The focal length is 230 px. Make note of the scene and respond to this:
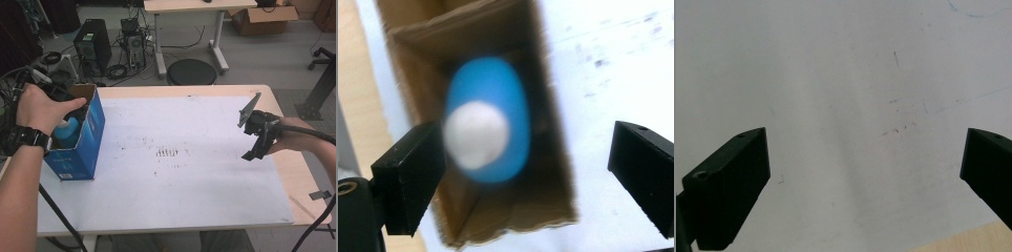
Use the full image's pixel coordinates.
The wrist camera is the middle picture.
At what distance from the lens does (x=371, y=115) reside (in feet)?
1.098

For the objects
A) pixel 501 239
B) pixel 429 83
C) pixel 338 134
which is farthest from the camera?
pixel 338 134

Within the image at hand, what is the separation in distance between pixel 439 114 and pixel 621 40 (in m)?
0.237

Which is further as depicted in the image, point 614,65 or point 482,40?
point 614,65

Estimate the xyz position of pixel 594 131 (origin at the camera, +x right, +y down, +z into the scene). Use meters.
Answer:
(0.114, 0.007, 0.293)

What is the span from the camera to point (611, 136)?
11.50 inches

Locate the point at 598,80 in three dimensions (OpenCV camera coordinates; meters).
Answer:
(0.117, -0.058, 0.287)

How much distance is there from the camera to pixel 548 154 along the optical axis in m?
0.295

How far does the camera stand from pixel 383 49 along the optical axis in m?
0.317

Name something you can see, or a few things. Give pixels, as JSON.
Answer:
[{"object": "white cap", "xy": [485, 128]}]

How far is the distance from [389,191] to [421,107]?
3.95 inches

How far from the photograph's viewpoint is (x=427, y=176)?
87mm

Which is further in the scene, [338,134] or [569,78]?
[338,134]

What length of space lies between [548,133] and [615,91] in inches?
3.90

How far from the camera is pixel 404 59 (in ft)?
0.504

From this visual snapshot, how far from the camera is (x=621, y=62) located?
0.925ft

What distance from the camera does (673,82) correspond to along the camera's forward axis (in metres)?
0.277

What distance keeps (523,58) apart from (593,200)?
0.208m
